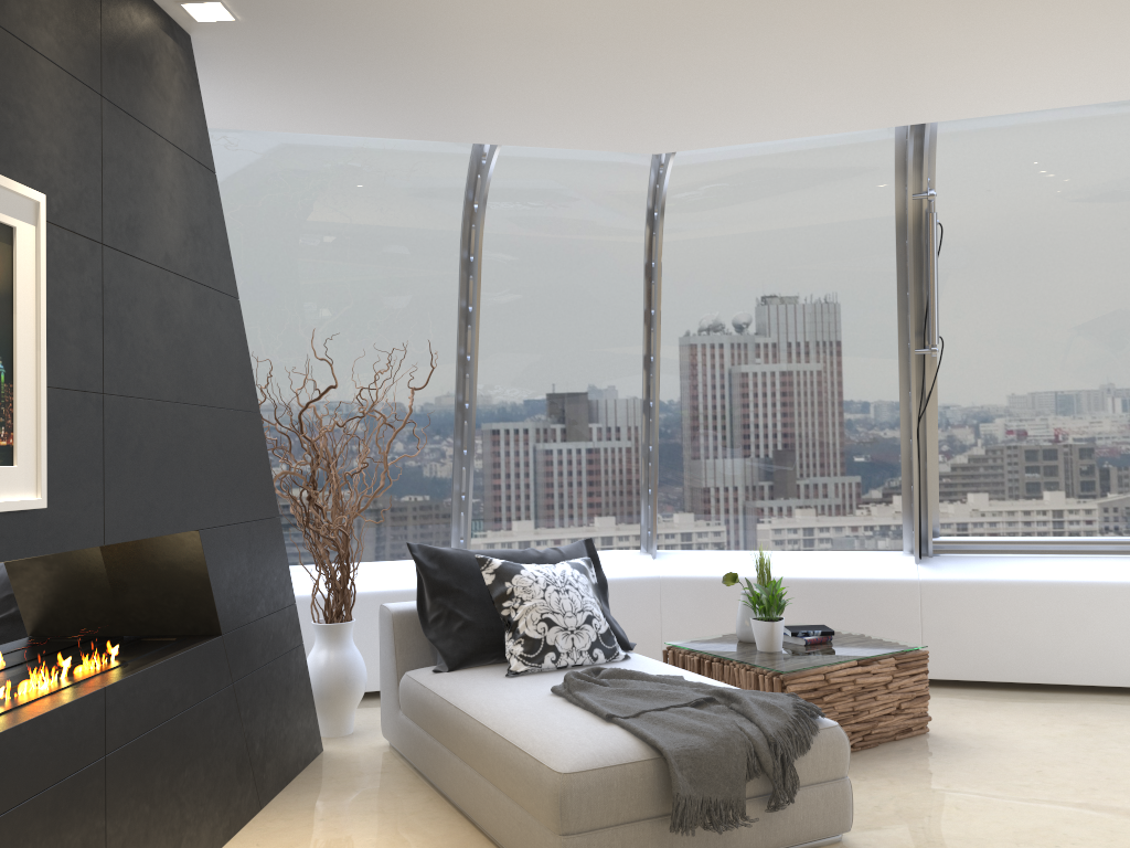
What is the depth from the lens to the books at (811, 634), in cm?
499.1
